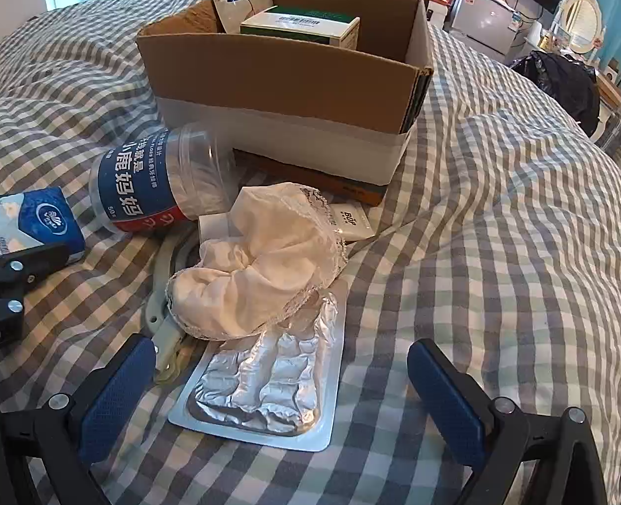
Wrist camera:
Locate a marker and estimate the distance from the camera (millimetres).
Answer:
No marker in view
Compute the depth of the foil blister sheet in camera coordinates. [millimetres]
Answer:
110
